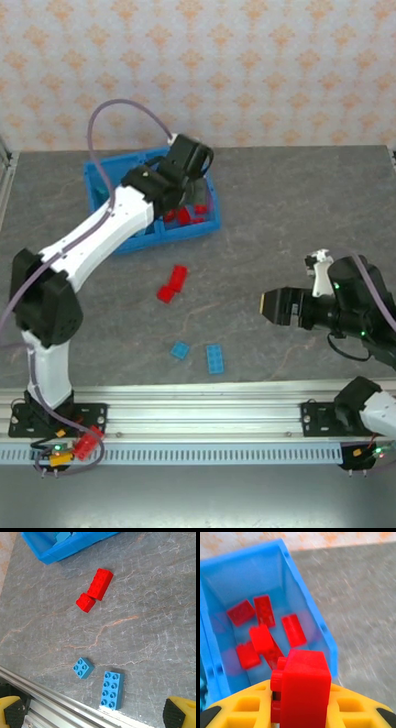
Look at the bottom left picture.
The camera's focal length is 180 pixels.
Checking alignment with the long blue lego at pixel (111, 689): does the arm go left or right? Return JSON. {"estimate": "right"}
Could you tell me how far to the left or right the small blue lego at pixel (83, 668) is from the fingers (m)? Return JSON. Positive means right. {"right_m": -0.019}
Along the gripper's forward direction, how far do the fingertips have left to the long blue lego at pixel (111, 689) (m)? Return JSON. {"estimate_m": 0.178}
